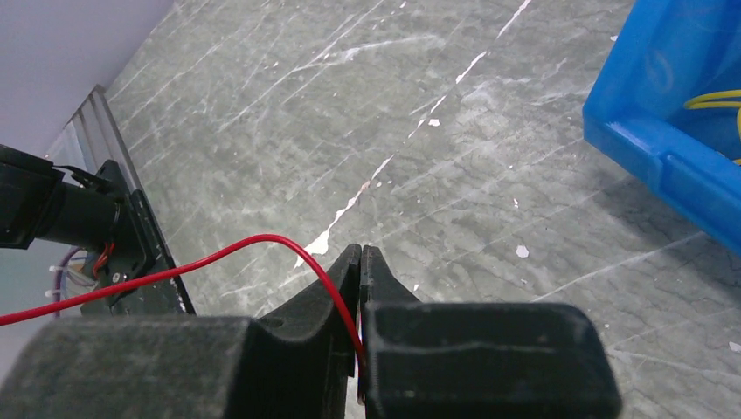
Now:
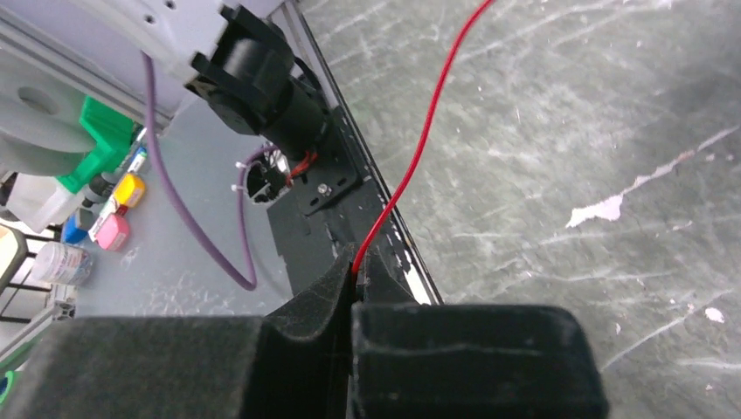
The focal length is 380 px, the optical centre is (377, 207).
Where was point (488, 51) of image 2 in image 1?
[239, 117]
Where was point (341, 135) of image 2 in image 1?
[136, 220]
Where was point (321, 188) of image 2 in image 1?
[115, 278]
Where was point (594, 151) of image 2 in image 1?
[310, 194]
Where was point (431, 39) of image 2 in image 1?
[201, 113]
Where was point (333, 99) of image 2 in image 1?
[132, 184]
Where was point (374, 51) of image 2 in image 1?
[161, 132]
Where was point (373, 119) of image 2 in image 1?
[162, 197]
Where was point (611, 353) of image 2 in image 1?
hidden
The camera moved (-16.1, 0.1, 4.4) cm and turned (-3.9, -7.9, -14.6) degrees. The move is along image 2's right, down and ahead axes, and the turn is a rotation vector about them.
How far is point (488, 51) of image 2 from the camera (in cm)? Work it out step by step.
Same point in image 1: (239, 117)
Lens distortion: small
Corrected for the turn = (239, 117) rotated by (3.9, 7.9, 14.6) degrees = (323, 68)
Parallax in x = 323 - 488 = -165 px
Pixels from centre = 323 - 377 = -54 px
Depth = (focal length * move right - pixels from centre * move ahead) / parallax = (380 * (-16.1) - (-54) * 4.4) / (-165) = (-6118 - (-237.6)) / (-165) = -5880.4 / (-165) = 35.6 cm
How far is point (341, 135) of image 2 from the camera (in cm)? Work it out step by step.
Same point in image 1: (136, 220)
Lens distortion: small
Corrected for the turn = (136, 220) rotated by (3.9, 7.9, 14.6) degrees = (210, 144)
Parallax in x = 210 - 341 = -131 px
Pixels from centre = 210 - 377 = -167 px
Depth = (focal length * move right - pixels from centre * move ahead) / parallax = (380 * (-16.1) - (-167) * 4.4) / (-131) = (-6118 - (-734.8)) / (-131) = -5383.2 / (-131) = 41.1 cm
